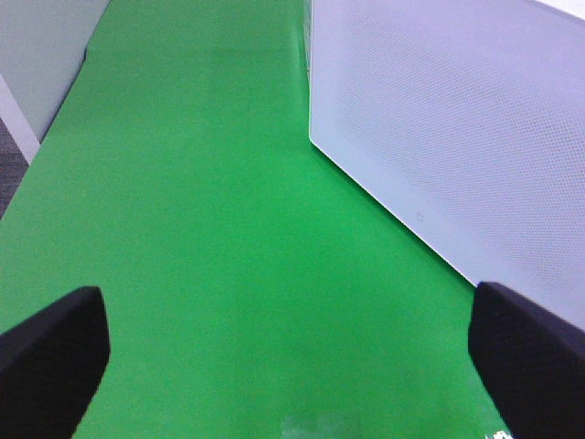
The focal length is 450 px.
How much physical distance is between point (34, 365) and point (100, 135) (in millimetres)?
550

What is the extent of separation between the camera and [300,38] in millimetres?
747

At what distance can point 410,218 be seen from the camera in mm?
453

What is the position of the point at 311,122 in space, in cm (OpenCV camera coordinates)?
(2.5, -9.3, 54.3)

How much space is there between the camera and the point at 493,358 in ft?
0.364

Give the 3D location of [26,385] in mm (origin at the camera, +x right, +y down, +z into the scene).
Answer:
(-50, 35, 86)

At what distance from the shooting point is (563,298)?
0.333 meters

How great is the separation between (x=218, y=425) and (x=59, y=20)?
60.2 centimetres

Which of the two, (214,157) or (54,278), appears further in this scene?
(214,157)

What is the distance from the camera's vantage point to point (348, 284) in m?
0.427

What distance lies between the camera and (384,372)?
369mm

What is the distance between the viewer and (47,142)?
582 mm

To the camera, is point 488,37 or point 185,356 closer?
point 488,37

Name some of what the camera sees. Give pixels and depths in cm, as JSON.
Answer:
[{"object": "green table", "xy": [211, 230], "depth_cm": 47.6}, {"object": "white dotted panel", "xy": [457, 120], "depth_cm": 34.4}]

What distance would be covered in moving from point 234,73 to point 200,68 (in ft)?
0.186

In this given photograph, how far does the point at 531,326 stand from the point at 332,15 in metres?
0.383

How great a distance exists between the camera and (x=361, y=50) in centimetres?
40.6

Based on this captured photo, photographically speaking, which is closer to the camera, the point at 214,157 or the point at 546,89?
the point at 546,89
